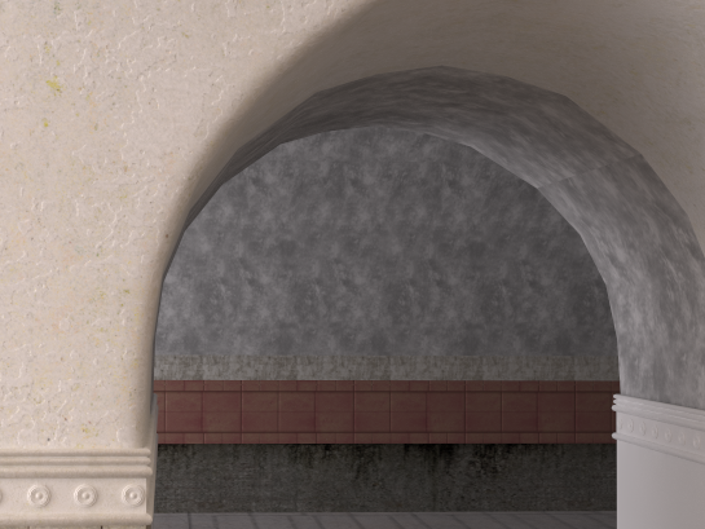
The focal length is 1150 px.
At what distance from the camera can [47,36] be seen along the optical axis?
11.6 feet

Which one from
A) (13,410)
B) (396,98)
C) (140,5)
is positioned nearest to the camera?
(140,5)

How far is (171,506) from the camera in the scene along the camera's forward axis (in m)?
12.0

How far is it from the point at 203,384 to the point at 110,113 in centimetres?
856

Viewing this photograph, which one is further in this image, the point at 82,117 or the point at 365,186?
the point at 365,186

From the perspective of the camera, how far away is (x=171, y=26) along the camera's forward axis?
3589mm

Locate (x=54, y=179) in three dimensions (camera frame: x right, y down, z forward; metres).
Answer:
(-0.98, -0.28, 3.72)

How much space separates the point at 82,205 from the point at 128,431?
0.79 metres

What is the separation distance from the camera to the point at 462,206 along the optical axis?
12.0 m

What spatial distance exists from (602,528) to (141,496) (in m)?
6.18

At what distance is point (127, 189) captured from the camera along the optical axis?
12.4 ft

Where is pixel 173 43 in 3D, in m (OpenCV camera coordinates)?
(-0.57, -0.70, 3.62)

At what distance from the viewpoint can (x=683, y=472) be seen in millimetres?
5997

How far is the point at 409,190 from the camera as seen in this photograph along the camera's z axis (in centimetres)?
1183

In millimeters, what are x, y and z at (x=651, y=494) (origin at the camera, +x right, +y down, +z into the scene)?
(1599, 1243, 6374)

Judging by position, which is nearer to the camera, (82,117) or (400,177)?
(82,117)

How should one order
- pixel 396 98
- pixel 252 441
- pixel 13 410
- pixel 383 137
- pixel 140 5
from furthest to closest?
1. pixel 252 441
2. pixel 383 137
3. pixel 396 98
4. pixel 13 410
5. pixel 140 5

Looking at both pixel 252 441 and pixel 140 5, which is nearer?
pixel 140 5

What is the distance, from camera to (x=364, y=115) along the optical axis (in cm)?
669

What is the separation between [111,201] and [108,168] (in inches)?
4.3

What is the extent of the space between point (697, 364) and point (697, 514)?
0.74 m

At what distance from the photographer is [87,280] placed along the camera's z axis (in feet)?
12.5

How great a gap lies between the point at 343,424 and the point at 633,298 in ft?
20.0
